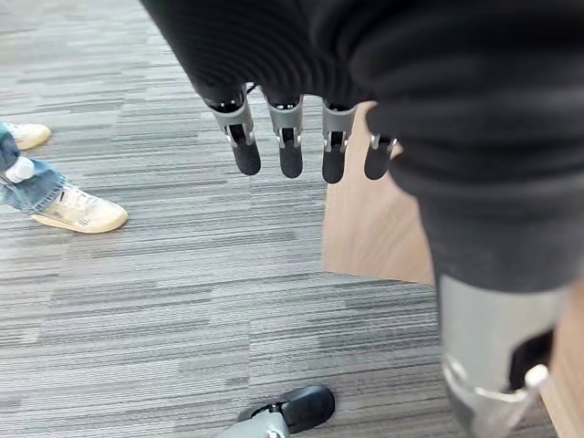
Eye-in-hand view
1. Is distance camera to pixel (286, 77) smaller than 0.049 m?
No.
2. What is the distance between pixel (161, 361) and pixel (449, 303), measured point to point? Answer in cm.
It comes to 57.1 cm.
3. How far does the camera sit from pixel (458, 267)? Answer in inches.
2.8 in from the camera.
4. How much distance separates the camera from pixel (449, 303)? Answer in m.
I'd say 0.078 m.
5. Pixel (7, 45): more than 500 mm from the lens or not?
Yes.
